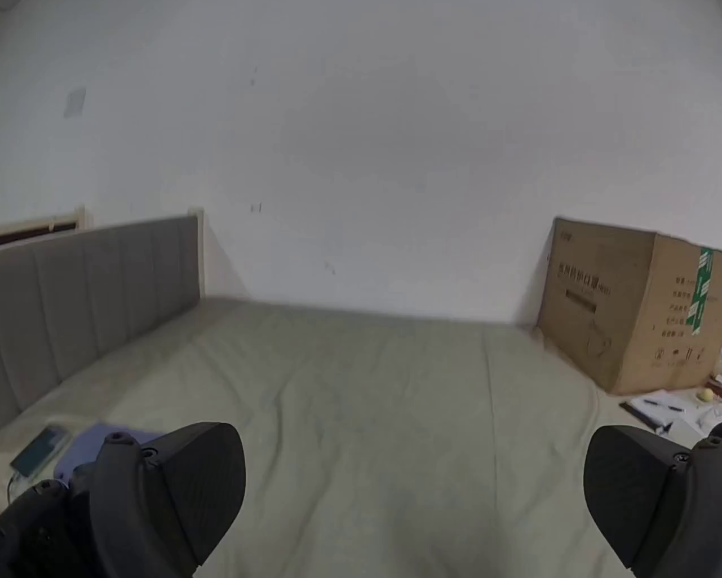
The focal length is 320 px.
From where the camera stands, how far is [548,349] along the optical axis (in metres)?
1.017

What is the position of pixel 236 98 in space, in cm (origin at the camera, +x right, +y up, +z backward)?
(-56.2, 78.9, -115.8)

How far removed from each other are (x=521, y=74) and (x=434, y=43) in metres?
0.388

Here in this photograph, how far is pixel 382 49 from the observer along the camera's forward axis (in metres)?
1.057

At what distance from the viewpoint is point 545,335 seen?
3.767ft

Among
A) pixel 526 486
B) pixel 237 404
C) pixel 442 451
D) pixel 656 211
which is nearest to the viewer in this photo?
pixel 526 486

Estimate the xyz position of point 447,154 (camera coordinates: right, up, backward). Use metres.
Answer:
(0.328, 0.528, -1.147)

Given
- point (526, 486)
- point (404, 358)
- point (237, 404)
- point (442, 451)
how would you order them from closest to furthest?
point (526, 486)
point (442, 451)
point (237, 404)
point (404, 358)

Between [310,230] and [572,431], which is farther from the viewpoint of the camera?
[310,230]

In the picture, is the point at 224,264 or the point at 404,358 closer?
the point at 404,358

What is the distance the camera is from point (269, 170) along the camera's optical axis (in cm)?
122.7

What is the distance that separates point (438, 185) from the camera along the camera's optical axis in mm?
1182

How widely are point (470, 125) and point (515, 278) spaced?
670mm

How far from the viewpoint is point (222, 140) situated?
1.210 m

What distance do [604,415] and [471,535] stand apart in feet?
1.727

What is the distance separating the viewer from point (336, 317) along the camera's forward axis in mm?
1229

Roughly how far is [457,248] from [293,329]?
0.706 m

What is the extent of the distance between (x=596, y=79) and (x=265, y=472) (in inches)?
70.99

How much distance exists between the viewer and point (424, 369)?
87.6 centimetres

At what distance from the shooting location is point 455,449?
1.834 ft

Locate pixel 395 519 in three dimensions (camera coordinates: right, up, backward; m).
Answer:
(0.038, -0.351, -0.406)

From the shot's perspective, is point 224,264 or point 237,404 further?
point 224,264

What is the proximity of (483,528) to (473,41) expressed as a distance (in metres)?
1.556
